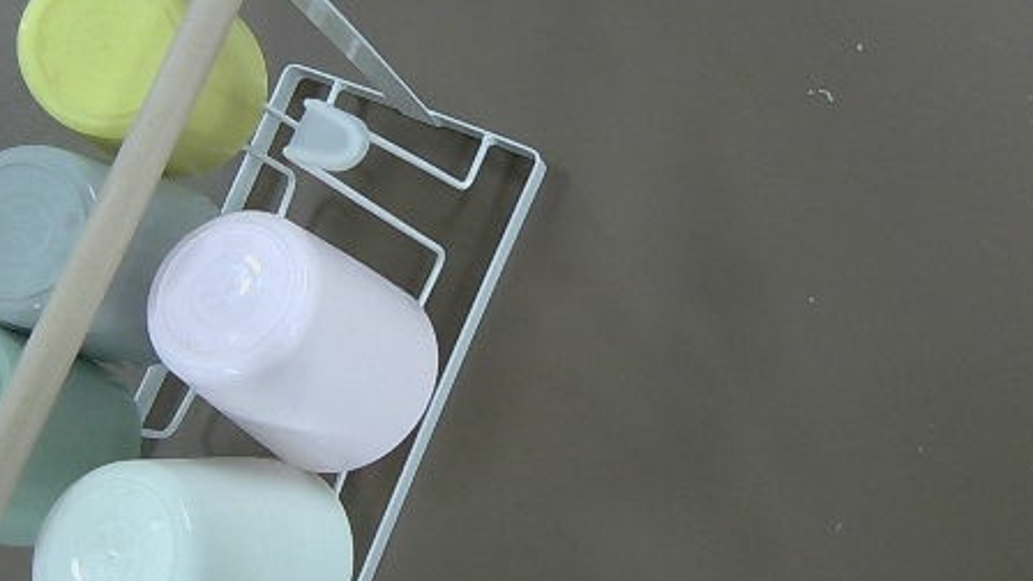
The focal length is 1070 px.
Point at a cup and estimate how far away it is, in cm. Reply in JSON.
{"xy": [194, 566], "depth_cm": 31.1}
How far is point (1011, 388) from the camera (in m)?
0.440
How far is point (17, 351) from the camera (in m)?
0.339
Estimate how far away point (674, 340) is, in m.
0.464
